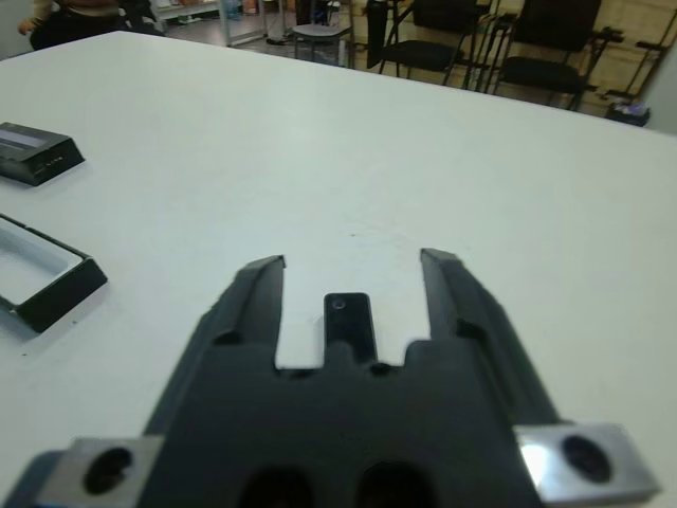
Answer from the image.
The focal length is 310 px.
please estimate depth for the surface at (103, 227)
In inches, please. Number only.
9.6
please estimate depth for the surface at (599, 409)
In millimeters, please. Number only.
161
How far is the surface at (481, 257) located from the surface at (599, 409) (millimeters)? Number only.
118
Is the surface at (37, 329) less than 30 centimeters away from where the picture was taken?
yes
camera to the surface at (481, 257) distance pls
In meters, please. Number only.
0.241
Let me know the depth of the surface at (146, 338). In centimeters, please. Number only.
17.9
